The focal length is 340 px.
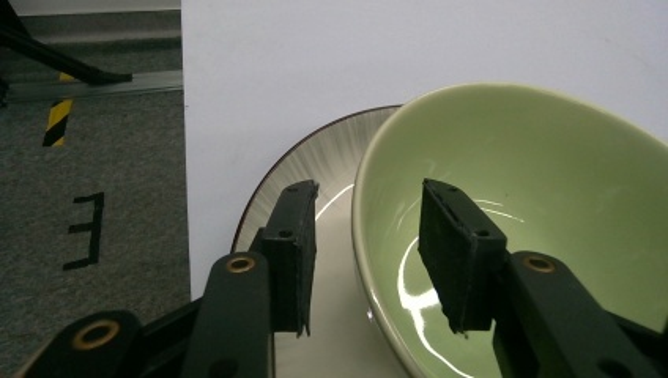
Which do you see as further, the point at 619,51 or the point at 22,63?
the point at 22,63

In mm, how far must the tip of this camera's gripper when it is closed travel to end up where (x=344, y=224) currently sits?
53

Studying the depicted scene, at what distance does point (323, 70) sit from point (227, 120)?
0.078 metres

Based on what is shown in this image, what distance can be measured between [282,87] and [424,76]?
0.101 metres

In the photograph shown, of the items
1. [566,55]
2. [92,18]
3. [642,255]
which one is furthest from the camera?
[92,18]

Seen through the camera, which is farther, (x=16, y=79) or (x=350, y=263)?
(x=16, y=79)

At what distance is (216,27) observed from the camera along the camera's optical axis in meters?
0.253

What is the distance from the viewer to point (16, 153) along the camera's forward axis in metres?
0.854

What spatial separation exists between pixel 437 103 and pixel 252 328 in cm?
7.9

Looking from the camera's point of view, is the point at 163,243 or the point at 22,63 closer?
the point at 163,243

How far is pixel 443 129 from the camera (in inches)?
4.49

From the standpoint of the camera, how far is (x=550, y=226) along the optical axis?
13.6cm

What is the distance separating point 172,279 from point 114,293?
113 mm

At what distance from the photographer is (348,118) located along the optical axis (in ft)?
0.552

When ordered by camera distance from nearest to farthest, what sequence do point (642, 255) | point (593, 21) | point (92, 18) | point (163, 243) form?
point (642, 255) → point (593, 21) → point (163, 243) → point (92, 18)

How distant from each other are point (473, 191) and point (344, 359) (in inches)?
3.42

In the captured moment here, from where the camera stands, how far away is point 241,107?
0.687 feet

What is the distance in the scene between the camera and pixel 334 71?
0.238 m

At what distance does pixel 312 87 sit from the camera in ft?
0.742

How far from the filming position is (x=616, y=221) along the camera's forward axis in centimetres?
12.1

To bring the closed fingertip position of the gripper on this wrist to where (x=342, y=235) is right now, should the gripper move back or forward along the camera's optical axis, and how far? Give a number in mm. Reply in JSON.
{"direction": "forward", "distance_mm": 49}

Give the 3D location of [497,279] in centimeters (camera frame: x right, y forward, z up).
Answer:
(3.2, 6.8, -1.8)

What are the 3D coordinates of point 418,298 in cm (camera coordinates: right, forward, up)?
(3.5, 14.4, -4.6)

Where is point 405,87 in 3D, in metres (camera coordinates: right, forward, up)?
(0.049, 0.235, 0.070)

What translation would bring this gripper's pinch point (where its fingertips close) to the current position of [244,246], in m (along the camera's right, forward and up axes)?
(-0.044, 0.018, -0.015)

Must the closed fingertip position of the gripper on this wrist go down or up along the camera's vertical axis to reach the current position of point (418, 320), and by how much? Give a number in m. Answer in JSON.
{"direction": "down", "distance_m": 0.047}

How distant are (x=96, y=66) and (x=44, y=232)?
570mm
